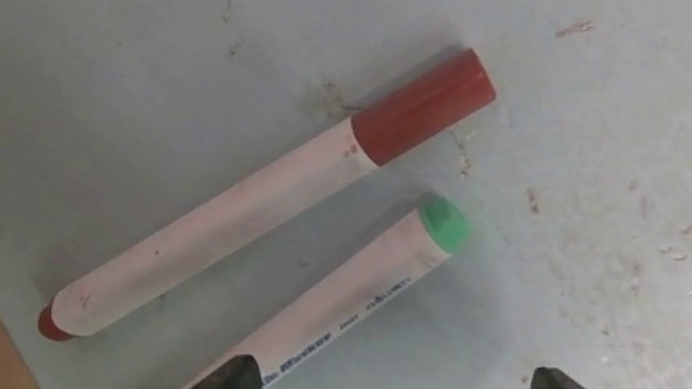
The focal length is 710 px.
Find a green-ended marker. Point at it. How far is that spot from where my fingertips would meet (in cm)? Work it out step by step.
Where the fingertips would meet: at (391, 380), depth ≈ 14.9 cm
Green-ended marker: at (427, 235), depth ≈ 15.9 cm
Ahead = object depth − fingertip depth = 15.9 − 14.9 = 1.0 cm
Right of the fingertips ≈ 0.8 cm
Down from the fingertips ≈ -3.1 cm
Straight-line distance = √(ahead² + right² + down²) = √(1.0² + 0.8² + (-3.1)²) = 3.4 cm
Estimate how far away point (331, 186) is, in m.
0.16
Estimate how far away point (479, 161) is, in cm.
16.0
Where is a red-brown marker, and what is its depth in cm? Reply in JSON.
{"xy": [373, 136], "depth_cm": 15.2}
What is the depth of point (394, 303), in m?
0.17
